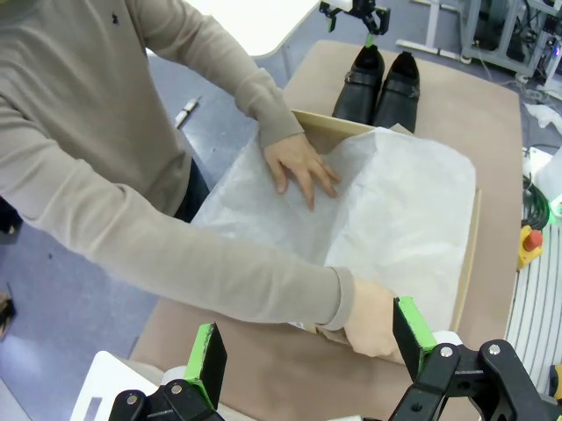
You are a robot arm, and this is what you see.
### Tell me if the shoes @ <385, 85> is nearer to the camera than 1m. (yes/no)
Yes.

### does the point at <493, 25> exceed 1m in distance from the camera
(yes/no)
Yes.

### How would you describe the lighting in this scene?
Bright indoor lighting

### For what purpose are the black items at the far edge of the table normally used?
Wearing on the feet

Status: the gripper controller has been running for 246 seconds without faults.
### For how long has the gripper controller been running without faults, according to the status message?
246 seconds

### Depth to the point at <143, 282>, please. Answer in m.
Roughly 0.313m.

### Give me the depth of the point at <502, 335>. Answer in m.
Roughly 0.426m.

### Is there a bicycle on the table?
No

